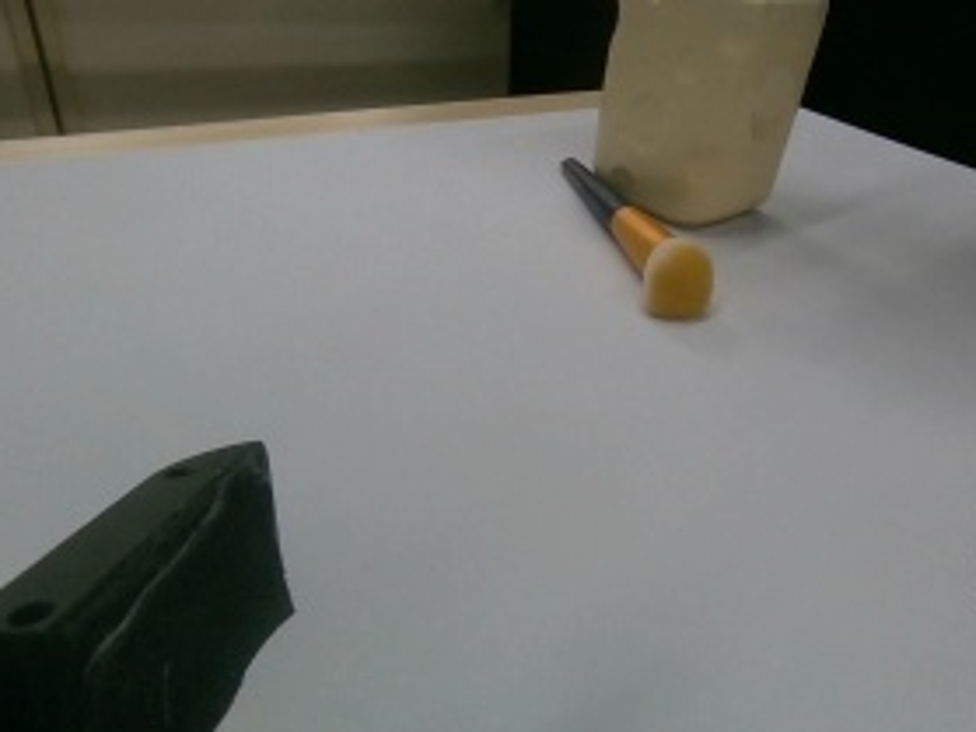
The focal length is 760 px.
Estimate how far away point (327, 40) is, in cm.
148.5
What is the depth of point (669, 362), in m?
0.285
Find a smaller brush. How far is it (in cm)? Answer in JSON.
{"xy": [641, 243], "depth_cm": 33.5}
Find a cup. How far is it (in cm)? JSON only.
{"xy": [704, 96], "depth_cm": 34.9}
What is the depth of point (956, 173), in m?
0.549
